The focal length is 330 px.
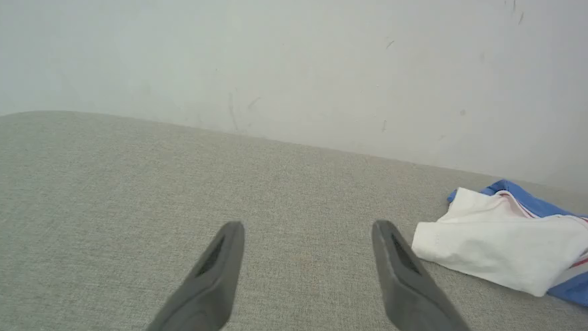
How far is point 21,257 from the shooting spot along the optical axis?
0.715ft

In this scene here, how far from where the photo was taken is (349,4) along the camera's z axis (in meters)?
0.49

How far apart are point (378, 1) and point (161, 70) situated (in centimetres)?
35.7

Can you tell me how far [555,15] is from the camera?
0.46 m

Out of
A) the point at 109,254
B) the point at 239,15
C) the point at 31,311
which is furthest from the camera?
the point at 239,15

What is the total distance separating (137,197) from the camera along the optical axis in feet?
0.94

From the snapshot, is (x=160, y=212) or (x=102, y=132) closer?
(x=160, y=212)

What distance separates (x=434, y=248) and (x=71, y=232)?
0.882ft

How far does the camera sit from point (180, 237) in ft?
0.80

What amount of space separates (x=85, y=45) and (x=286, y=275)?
0.54 meters

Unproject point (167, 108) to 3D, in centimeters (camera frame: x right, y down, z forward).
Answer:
(-21.9, -9.8, 60.6)

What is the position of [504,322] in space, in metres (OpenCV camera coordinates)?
(0.146, 0.108, 0.202)

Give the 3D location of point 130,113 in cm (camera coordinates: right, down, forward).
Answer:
(-28.9, -9.1, 61.7)

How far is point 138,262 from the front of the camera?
22.0cm

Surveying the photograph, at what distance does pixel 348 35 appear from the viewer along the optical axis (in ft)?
1.68

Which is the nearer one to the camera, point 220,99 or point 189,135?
point 189,135

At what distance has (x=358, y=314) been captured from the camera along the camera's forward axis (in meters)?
0.20

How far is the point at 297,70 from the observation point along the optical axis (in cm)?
54.7

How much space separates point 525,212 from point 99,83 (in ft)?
2.13

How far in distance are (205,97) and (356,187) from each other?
0.35m

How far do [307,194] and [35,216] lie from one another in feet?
0.71

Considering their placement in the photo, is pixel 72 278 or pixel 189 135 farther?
pixel 189 135

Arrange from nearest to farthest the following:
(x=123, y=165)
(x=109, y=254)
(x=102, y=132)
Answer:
(x=109, y=254), (x=123, y=165), (x=102, y=132)
